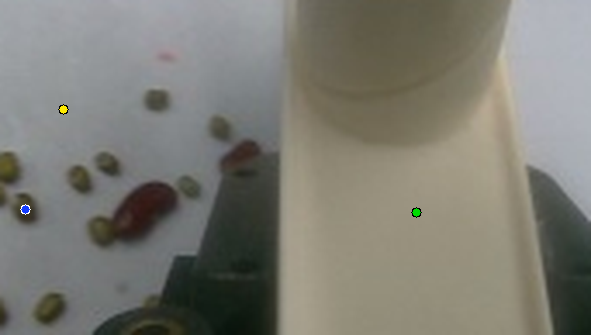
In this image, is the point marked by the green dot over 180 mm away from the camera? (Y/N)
N.

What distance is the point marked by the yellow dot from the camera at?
Roughly 161 mm.

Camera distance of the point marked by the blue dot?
Roughly 143 mm.

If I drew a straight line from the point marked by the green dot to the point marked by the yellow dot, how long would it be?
Roughly 99 mm.

